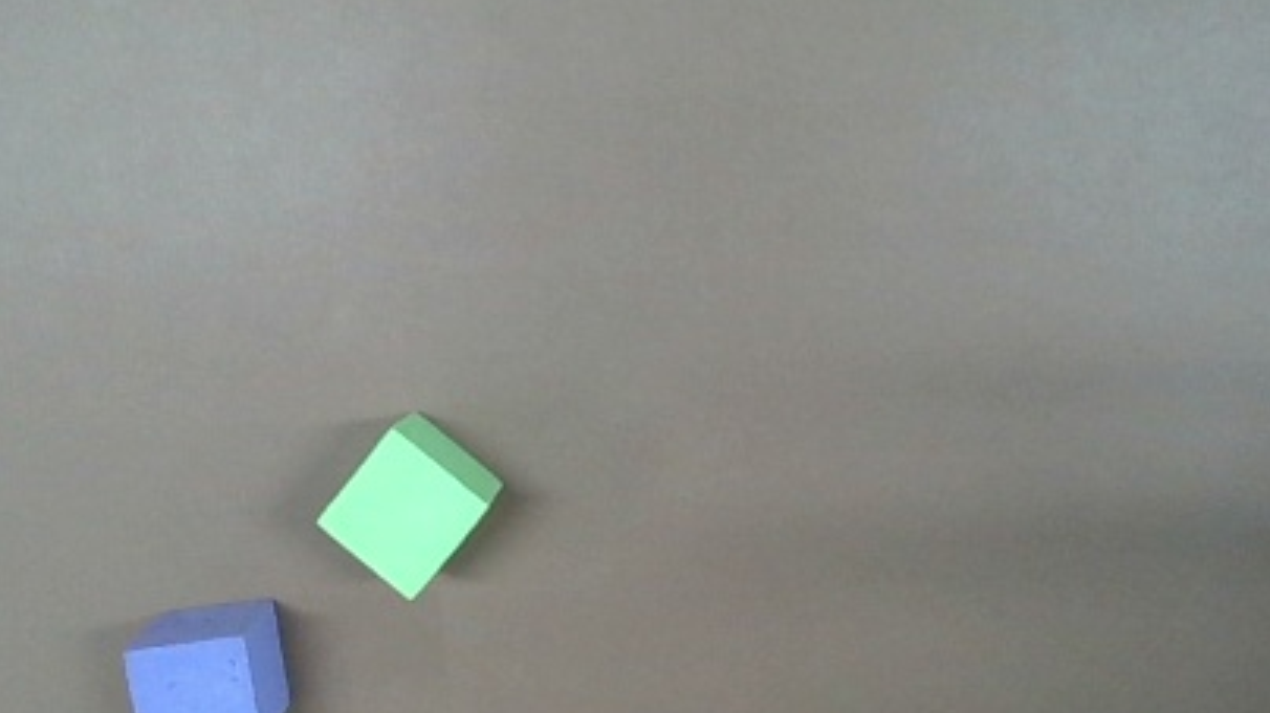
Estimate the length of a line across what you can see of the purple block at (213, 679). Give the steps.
True size ≈ 7.8 cm
Endpoints: (129, 692), (284, 670)
Size in pixels = √((284 − 129)² + (692 − 670)²) = 157 px
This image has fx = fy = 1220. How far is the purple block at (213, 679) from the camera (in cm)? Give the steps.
Depth = focal length × true size / size in pixels = 1220 × 7.8 / 157 = 60.6 cm
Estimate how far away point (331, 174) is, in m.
0.618
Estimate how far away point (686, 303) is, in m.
0.620
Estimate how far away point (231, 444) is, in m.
0.641
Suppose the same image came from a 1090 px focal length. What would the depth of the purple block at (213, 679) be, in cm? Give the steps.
Depth = focal length × true size / size in pixels = 1090 × 7.8 / 157 = 54.2 cm
